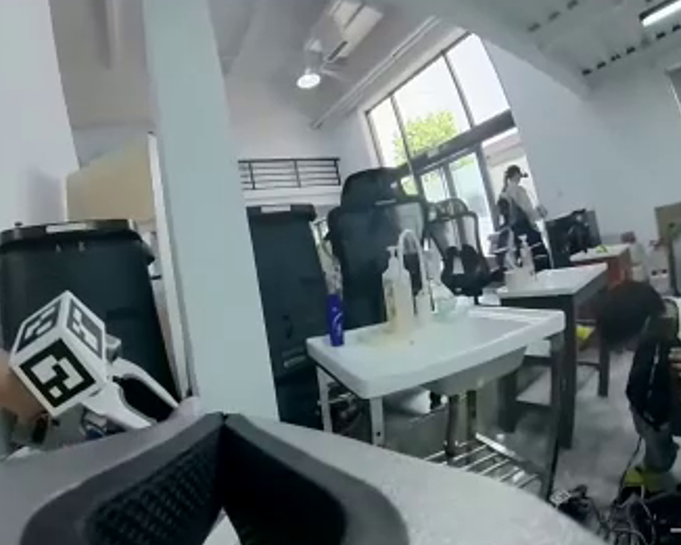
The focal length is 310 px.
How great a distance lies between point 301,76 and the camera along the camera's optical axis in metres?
5.941

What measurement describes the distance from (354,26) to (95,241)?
6196 millimetres

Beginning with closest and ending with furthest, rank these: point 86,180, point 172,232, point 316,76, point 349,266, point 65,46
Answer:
point 172,232 → point 349,266 → point 86,180 → point 65,46 → point 316,76

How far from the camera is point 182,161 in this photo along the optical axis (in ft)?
2.385

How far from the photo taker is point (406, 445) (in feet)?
4.348

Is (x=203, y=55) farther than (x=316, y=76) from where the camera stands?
No

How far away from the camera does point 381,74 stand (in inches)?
232.30

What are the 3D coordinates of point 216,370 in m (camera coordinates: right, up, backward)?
(-0.302, -0.256, -0.742)

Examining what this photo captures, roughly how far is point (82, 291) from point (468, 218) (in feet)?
9.103

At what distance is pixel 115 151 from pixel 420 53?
581.8cm

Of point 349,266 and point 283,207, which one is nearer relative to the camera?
point 283,207

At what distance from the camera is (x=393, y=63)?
5661 millimetres

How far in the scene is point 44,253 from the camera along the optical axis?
0.683 meters

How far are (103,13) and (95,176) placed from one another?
13.642ft

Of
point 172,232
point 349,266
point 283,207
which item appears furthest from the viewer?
point 349,266

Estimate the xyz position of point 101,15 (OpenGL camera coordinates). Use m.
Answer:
(-3.475, 4.327, -3.230)

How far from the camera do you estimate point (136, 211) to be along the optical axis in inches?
70.28

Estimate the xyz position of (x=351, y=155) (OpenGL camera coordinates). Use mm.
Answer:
(332, 2530, -6887)

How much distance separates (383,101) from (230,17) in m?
3.594

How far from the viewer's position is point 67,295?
21.2cm

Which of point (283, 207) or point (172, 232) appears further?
point (283, 207)

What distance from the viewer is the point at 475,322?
1.109 meters

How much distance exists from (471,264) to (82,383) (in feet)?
9.613
